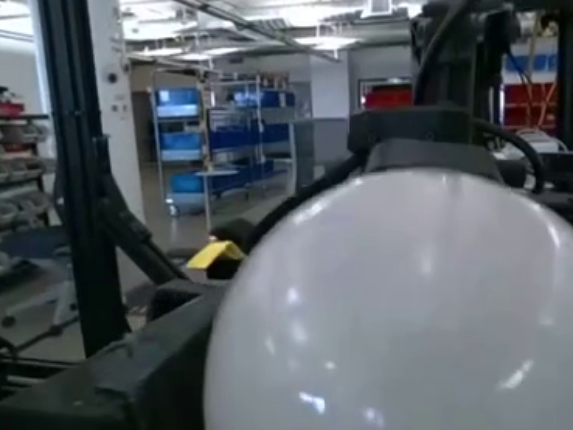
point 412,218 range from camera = 6.8 cm
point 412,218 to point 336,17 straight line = 499.8 cm
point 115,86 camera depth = 413.0 cm
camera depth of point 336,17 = 469.0 cm
